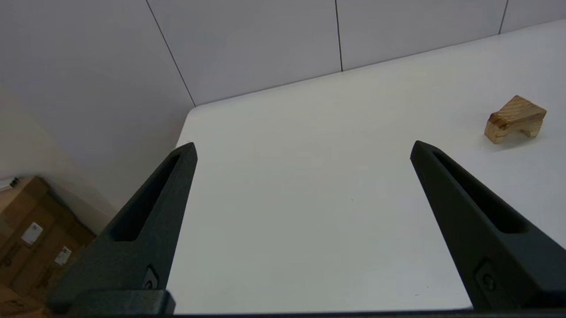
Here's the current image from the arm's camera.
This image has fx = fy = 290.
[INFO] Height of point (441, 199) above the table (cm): 23.2
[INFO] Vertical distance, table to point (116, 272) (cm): 26.4
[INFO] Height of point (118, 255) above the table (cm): 26.4
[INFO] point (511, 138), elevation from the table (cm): 0.0
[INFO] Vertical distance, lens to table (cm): 31.7
